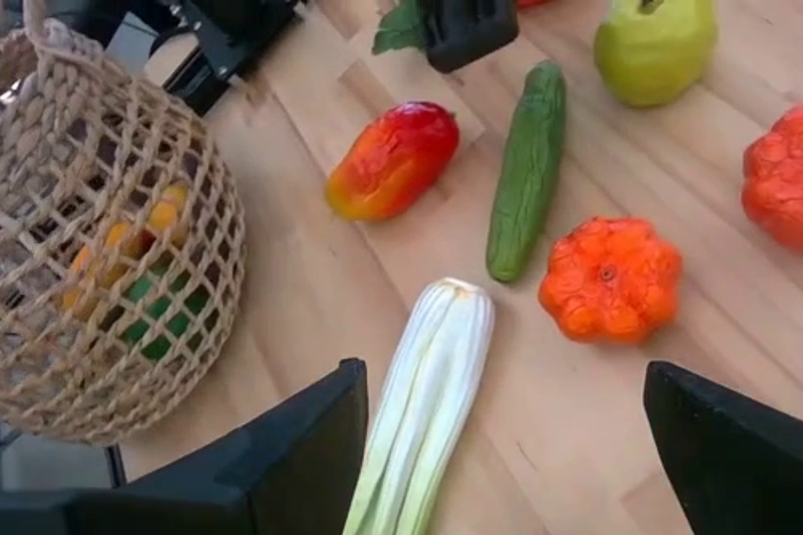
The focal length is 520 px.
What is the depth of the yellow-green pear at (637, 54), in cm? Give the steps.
Real size ≈ 7.0 cm
Edge pixels: (593, 54), (712, 54)
Size in pixels = 712 − 593 = 119 px
Depth = focal length × real size ÷ size in pixels = 520 × 7.0 ÷ 119 = 30.6 cm
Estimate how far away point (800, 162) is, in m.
0.252
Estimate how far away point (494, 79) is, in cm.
41.9
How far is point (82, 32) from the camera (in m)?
0.696
